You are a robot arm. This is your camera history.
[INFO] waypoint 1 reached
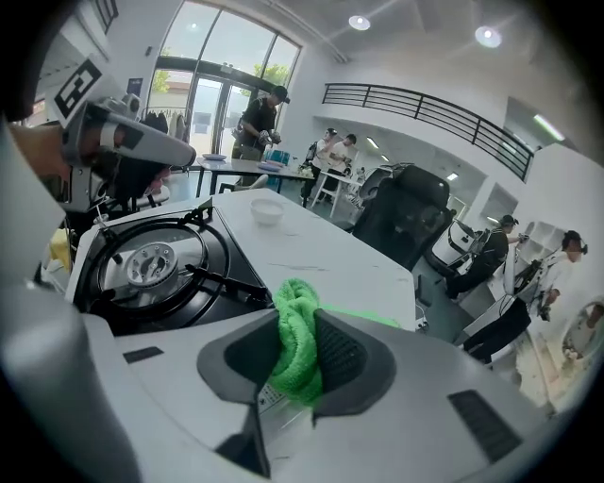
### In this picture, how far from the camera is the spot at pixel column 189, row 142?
2.54m

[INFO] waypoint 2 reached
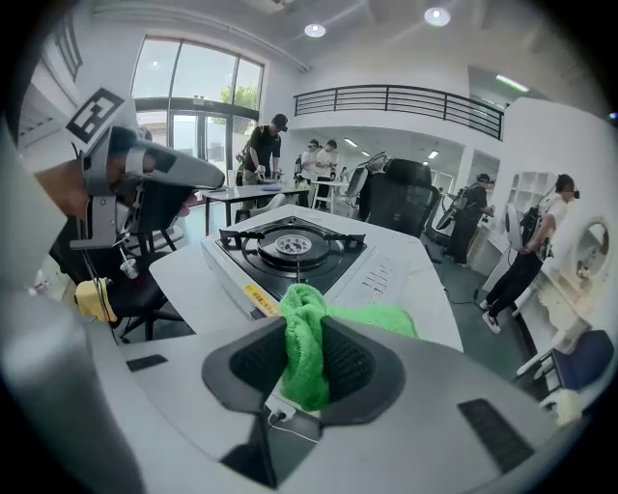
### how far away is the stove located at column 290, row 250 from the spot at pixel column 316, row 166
3.36m

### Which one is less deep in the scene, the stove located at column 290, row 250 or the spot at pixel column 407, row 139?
The stove located at column 290, row 250

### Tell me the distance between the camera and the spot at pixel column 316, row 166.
3.08m

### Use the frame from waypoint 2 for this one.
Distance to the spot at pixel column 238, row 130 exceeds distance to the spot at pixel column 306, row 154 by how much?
0.61m

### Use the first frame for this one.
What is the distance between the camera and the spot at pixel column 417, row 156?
3.29m

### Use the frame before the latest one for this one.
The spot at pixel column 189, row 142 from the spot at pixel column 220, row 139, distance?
0.82m

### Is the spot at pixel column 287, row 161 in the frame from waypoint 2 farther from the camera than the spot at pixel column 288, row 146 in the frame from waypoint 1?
Yes

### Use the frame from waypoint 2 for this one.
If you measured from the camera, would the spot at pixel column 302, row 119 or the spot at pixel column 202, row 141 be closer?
The spot at pixel column 202, row 141

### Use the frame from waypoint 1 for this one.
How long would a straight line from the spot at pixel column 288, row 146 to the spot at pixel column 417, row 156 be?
4.15m

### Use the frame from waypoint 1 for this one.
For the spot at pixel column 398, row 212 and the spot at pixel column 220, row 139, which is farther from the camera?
The spot at pixel column 220, row 139

